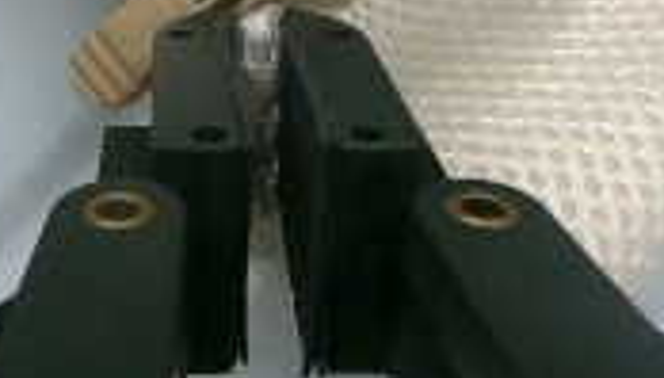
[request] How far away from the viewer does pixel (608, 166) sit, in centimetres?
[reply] 13.0
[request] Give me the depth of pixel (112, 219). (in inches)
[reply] 2.5
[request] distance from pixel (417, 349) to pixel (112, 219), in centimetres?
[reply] 2.9
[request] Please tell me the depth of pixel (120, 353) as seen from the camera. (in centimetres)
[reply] 5.1
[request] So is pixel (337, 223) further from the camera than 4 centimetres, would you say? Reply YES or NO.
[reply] YES
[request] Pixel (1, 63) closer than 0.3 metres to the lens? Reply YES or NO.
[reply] YES
